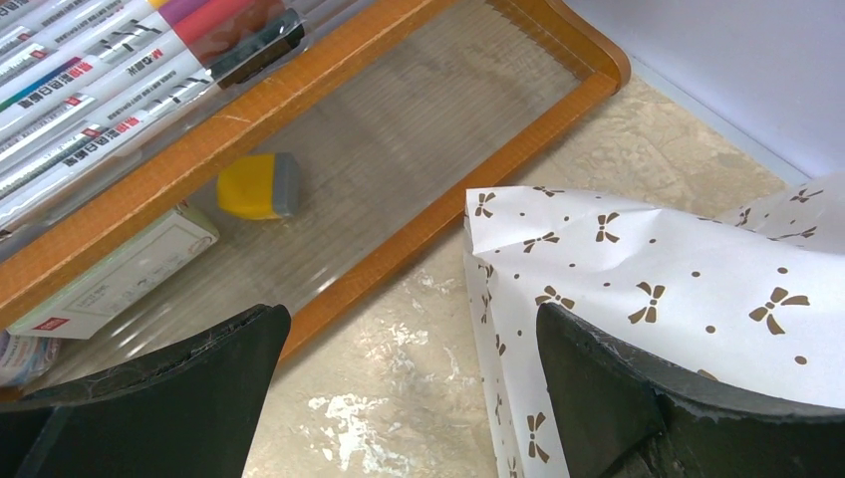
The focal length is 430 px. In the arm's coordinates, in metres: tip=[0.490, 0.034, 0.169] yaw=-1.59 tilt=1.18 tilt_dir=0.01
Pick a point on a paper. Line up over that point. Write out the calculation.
Paper: at (716, 293)
Where the gripper would land: (427, 352)
Error right in the picture ≈ 0.109 m
Error up in the picture ≈ 0.007 m
Picture right, in the arm's axes = (cos(yaw), sin(yaw)) = (cos(-1.59), sin(-1.59)) = (-0.019, -1.000)
Picture up, in the arm's axes = (-sin(yaw), cos(yaw)) = (1.000, -0.019)
Move = error right × picture right + error up × picture up = 0.109 × (-0.019, -1.000) + 0.007 × (1.000, -0.019) = (0.005, -0.109) m
Goal = tip + move = (0.490, 0.034) + (0.005, -0.109) = (0.495, -0.075) m
Distance to move = √(0.005² + (-0.109)²) = 0.109 m
Lined up before the move (within 0.02 m)? 0.109 ≥ 0.02, so no
